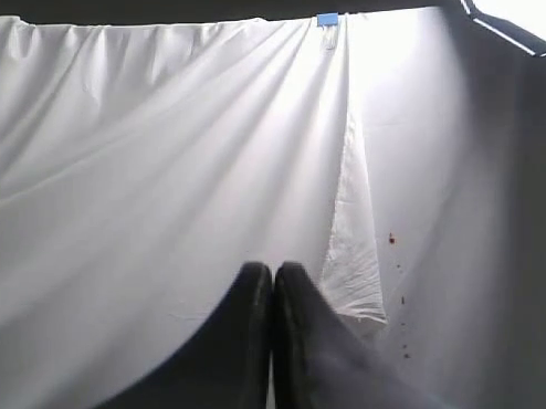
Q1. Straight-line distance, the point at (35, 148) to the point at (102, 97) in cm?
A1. 20 cm.

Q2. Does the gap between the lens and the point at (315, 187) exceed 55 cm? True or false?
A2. True.

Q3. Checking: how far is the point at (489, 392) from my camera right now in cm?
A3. 120 cm.

